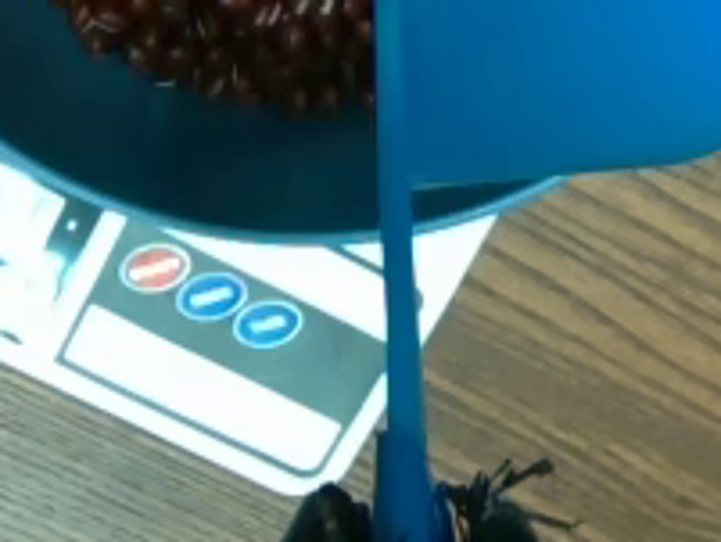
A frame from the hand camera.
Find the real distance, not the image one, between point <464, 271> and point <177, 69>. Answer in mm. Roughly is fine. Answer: 101 millimeters
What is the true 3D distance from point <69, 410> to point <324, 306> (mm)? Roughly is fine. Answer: 72 millimeters
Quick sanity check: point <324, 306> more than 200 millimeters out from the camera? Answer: Yes
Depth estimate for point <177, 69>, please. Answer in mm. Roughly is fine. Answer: 223 millimeters
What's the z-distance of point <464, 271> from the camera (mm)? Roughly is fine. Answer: 293 millimeters
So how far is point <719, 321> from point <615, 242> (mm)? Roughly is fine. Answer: 36 millimeters
